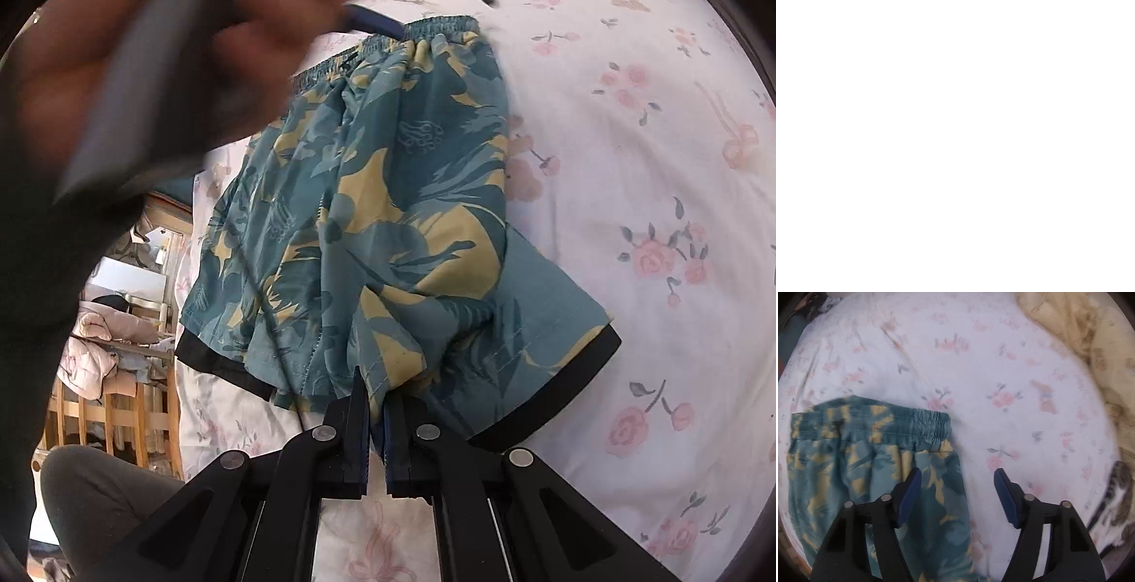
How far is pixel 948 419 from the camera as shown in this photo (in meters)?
0.142

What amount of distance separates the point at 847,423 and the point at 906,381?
0.093 metres

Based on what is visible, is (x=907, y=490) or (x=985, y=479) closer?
(x=907, y=490)

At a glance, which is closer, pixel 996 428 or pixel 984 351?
pixel 996 428

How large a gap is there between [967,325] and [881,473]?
11.26 inches

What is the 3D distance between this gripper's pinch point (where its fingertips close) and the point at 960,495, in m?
0.032

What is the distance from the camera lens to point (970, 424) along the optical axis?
0.535 ft

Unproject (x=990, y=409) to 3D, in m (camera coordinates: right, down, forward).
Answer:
(0.042, -0.033, 0.170)

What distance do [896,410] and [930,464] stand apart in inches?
2.66

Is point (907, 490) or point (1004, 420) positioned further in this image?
point (1004, 420)

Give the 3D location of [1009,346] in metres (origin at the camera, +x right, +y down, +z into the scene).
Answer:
(0.097, -0.164, 0.204)

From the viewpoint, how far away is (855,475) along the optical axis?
0.110 metres

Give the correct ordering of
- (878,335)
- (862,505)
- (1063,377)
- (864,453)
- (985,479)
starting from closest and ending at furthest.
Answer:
1. (862,505)
2. (864,453)
3. (985,479)
4. (878,335)
5. (1063,377)

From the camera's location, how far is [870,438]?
125 millimetres

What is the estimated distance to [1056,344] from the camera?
24.9 cm

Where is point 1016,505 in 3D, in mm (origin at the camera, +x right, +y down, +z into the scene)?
(36, 42, 68)

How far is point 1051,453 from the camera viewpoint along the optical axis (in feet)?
0.548

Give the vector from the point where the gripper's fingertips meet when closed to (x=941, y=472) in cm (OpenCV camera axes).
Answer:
(-1.6, 0.4, 0.8)

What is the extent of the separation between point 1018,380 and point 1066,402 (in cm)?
11.4

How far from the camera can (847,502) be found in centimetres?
5.8

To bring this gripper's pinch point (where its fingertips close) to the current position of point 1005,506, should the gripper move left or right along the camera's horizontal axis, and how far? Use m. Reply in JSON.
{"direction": "right", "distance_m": 0.034}

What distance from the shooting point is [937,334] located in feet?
0.624

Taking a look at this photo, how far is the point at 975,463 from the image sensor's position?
6.07 inches

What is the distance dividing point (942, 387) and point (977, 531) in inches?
7.38

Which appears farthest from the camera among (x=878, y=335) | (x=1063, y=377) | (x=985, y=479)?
(x=1063, y=377)

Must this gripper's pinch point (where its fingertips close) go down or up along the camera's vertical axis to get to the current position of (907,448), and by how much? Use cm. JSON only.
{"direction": "up", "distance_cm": 2.1}

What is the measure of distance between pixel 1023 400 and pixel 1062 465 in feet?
0.395
